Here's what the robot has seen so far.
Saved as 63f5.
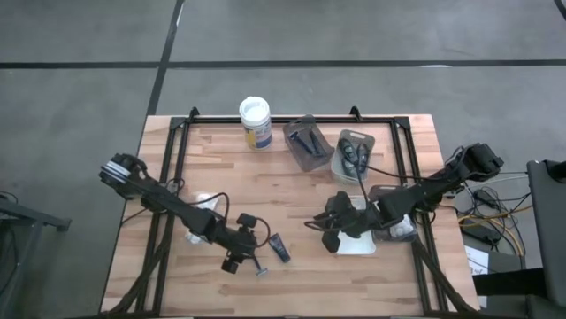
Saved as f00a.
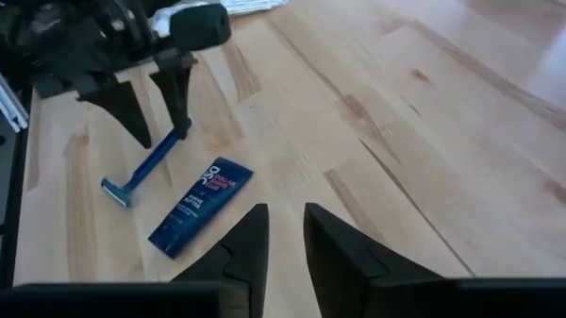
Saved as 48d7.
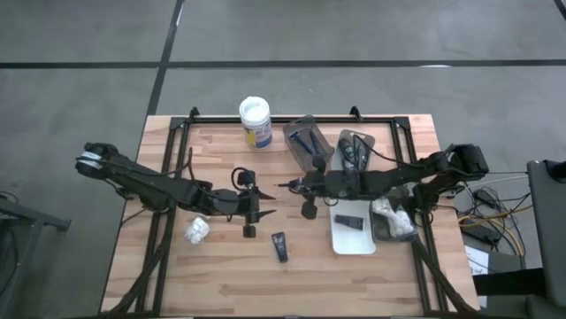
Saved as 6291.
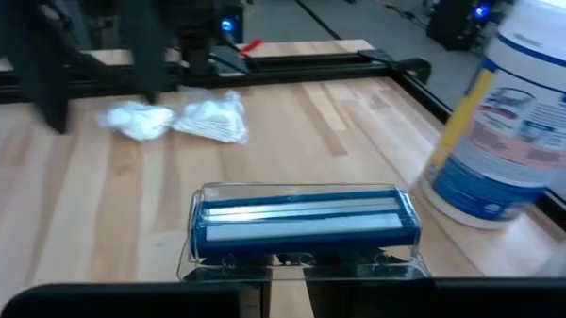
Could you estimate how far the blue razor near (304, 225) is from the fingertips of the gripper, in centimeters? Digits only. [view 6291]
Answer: 5.7
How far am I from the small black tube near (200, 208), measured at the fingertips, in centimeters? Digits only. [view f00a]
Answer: 16.4
